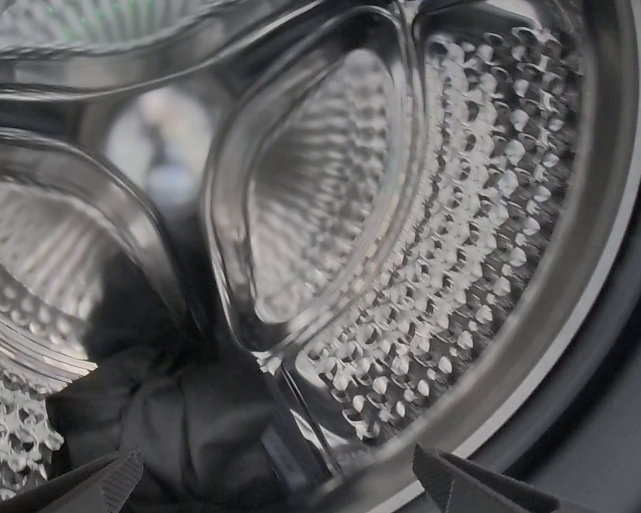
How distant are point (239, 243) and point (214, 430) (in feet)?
0.494

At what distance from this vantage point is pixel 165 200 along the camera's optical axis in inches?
7.96

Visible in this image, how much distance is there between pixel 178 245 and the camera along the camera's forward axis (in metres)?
0.217

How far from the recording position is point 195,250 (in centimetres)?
22.6

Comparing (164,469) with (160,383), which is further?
(160,383)

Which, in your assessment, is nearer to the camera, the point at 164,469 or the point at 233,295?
the point at 164,469

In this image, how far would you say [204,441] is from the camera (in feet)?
0.464

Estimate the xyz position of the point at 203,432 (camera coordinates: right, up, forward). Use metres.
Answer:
(-0.070, -0.108, 0.146)

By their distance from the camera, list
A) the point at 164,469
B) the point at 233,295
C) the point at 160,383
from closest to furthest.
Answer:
the point at 164,469, the point at 160,383, the point at 233,295

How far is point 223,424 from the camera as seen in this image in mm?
156

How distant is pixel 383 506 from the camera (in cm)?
9.4

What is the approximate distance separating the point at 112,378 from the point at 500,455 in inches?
9.82

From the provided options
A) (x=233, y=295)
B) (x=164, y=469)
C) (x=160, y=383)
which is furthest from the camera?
(x=233, y=295)

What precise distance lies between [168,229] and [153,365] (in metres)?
0.112

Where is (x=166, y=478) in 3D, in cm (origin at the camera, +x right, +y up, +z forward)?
(-8.4, -12.4, 11.7)

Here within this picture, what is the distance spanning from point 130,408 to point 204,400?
0.053 m

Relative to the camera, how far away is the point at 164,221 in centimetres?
20.5

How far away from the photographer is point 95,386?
0.162 meters

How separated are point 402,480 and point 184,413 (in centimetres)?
13.9

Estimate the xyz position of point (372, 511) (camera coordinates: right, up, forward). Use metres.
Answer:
(0.026, -0.104, 0.093)

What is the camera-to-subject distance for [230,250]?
24.0 cm
